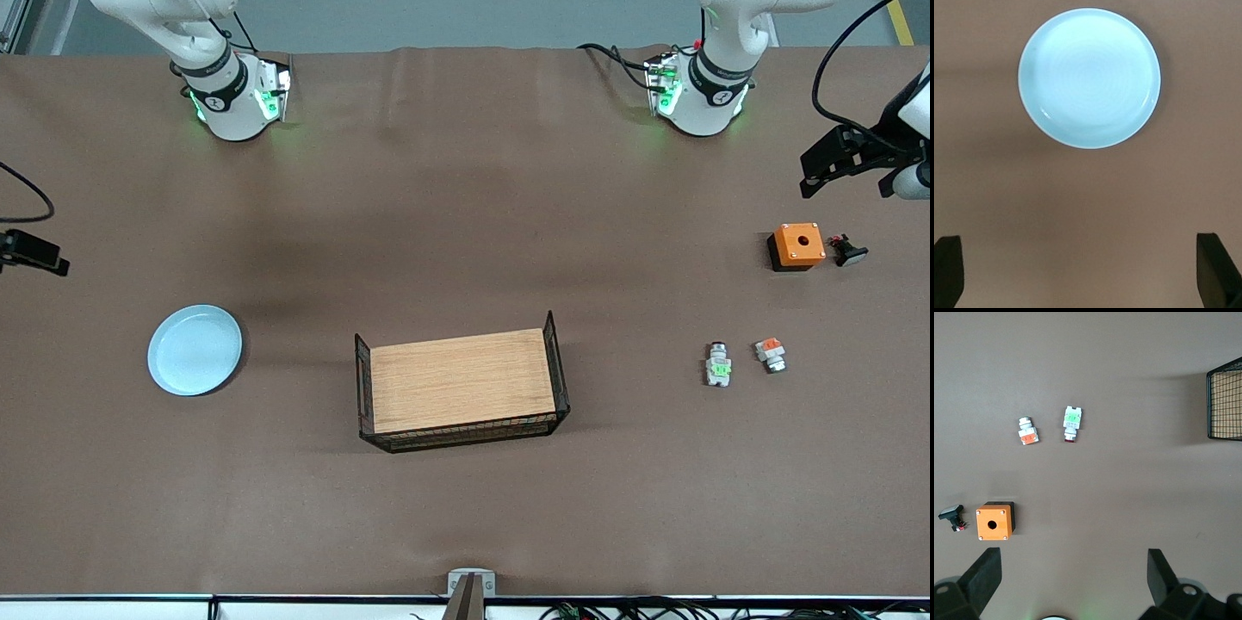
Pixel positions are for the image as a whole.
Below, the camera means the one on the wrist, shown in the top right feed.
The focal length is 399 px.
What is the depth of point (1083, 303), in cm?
60.6
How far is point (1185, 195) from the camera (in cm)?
55.7
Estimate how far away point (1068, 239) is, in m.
0.583
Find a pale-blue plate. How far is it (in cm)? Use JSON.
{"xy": [1089, 76], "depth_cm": 52.4}
